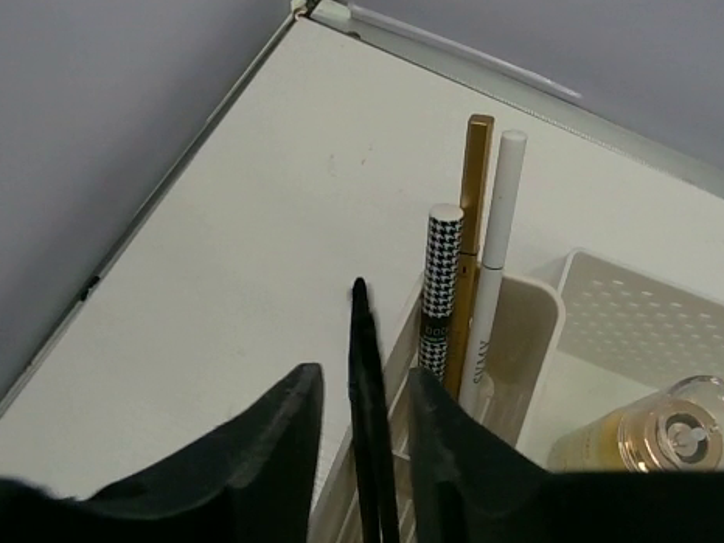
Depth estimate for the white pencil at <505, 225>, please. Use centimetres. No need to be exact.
17 cm

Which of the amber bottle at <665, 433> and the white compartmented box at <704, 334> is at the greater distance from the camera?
the white compartmented box

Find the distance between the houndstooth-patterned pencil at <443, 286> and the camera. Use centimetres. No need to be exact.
18 cm

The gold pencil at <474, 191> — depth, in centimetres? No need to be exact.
17 cm

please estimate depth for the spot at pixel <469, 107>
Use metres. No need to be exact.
0.38 m

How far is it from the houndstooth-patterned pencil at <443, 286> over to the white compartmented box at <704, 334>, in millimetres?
135 mm

